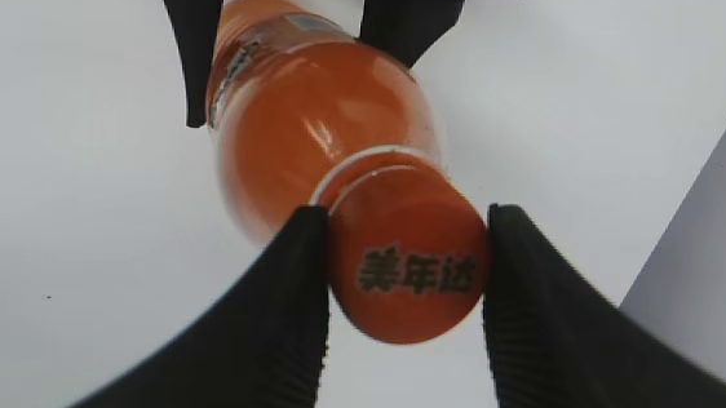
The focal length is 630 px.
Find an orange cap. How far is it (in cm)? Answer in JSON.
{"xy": [408, 245], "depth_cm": 10.8}
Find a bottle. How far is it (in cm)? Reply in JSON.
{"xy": [323, 123], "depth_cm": 14.7}
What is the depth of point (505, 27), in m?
0.383
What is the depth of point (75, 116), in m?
0.307
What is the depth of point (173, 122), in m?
0.325
